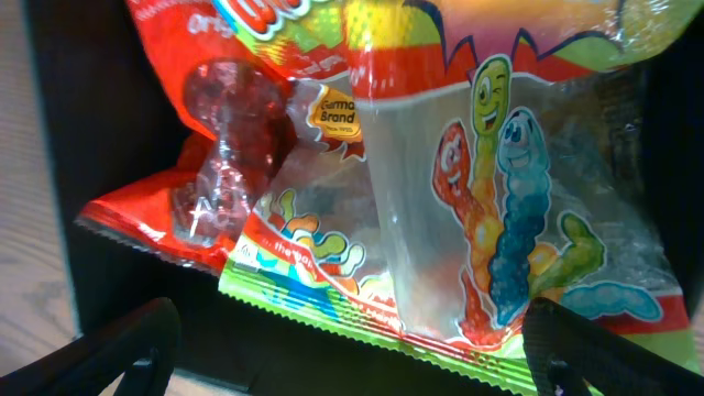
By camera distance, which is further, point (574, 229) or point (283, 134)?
point (283, 134)

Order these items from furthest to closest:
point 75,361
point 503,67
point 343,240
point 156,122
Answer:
point 156,122, point 343,240, point 503,67, point 75,361

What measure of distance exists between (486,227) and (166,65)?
0.123 meters

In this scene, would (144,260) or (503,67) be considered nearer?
(503,67)

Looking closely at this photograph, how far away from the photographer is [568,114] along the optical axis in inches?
3.92

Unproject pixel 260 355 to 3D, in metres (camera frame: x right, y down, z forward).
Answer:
(-0.035, 0.064, 0.142)

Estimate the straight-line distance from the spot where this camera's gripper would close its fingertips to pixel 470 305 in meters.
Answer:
0.033

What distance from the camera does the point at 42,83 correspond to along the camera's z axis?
0.396ft

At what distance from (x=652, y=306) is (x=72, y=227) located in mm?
193

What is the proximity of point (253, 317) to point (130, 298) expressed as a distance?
57 millimetres

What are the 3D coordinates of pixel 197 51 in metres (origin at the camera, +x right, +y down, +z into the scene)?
(-0.051, -0.049, 0.121)

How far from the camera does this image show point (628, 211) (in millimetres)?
101

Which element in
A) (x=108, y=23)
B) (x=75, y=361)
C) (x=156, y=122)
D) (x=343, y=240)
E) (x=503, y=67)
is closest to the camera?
(x=75, y=361)

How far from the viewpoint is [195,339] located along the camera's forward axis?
145 millimetres

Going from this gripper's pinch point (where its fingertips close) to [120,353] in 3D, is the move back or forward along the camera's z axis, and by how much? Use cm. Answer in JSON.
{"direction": "back", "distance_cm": 2.0}

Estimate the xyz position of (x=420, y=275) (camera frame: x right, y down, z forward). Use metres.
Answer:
(0.018, 0.020, 0.092)

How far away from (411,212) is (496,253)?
28 mm

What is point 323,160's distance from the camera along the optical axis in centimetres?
11.8

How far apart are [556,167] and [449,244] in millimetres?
39

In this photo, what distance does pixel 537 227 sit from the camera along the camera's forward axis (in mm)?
97

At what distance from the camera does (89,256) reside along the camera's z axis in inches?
5.66

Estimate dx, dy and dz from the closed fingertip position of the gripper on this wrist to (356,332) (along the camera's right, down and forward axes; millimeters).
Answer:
(3, 10, 23)

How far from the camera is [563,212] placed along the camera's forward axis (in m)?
0.098

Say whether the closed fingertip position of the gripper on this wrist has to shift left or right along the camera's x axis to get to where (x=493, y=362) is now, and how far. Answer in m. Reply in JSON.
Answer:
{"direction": "right", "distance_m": 0.042}

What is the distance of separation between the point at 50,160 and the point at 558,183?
168mm

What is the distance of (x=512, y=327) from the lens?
97mm
